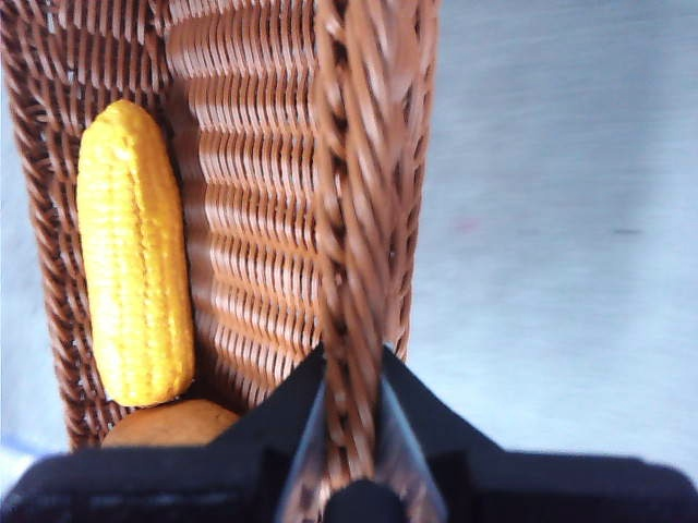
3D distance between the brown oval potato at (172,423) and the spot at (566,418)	0.235 meters
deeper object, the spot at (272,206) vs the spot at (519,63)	the spot at (519,63)
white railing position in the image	not visible
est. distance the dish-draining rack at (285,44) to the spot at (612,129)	not visible
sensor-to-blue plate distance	not in frame
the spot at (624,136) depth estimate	0.281 meters
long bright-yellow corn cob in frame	1
